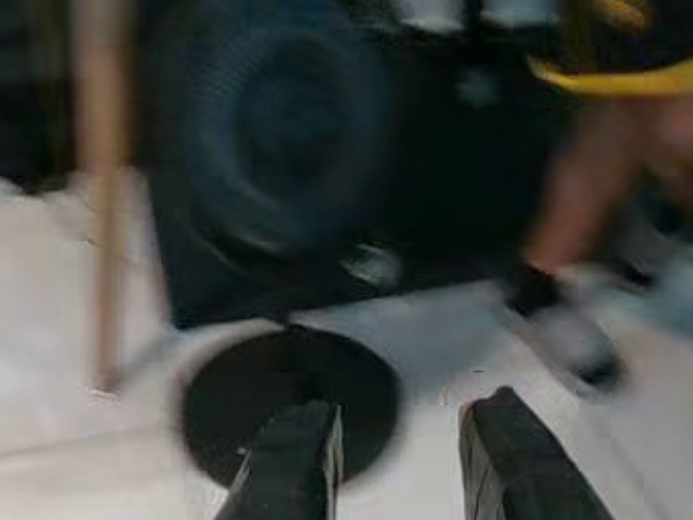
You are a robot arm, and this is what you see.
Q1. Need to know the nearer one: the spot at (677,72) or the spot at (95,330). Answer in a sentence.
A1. Of the spot at (677,72) and the spot at (95,330), the camera is closer to the spot at (677,72).

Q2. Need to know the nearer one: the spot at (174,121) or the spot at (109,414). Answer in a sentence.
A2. Of the spot at (174,121) and the spot at (109,414), the camera is closer to the spot at (174,121).

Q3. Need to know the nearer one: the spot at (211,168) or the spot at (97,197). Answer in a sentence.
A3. Of the spot at (211,168) and the spot at (97,197), the camera is closer to the spot at (211,168).

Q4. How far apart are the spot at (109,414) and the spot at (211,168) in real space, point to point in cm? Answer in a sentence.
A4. The distance separating the spot at (109,414) and the spot at (211,168) is roughly 45.1cm.

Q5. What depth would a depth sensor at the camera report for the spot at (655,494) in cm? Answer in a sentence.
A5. The spot at (655,494) has a depth from the camera of 106.6cm.

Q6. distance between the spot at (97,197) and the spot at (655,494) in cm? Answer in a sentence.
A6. The segment joining the spot at (97,197) and the spot at (655,494) has a length of 80.3cm.

